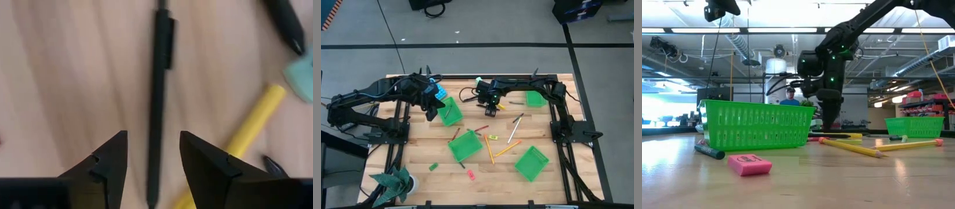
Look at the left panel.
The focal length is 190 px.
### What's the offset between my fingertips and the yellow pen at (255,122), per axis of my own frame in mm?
right by 67 millimeters, up by 3 millimeters, forward by 15 millimeters

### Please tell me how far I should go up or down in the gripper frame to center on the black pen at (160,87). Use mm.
up by 25 millimeters

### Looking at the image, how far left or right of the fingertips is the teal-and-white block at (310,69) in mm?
right by 92 millimeters

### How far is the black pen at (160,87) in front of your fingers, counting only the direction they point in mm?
about 20 millimeters

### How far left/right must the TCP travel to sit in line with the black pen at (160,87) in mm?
right by 4 millimeters

